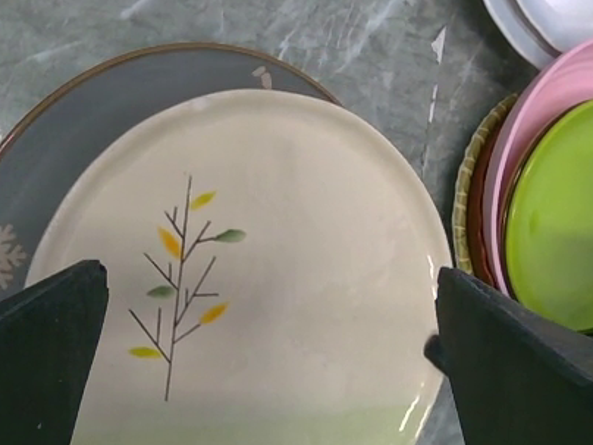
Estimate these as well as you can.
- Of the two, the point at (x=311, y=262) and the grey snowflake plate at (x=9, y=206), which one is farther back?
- The point at (x=311, y=262).
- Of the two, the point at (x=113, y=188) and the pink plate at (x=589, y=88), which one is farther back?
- The pink plate at (x=589, y=88).
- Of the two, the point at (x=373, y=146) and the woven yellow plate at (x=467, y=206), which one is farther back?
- The woven yellow plate at (x=467, y=206).
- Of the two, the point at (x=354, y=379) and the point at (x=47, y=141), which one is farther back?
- The point at (x=354, y=379).
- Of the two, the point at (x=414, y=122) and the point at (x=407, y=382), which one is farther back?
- The point at (x=414, y=122).
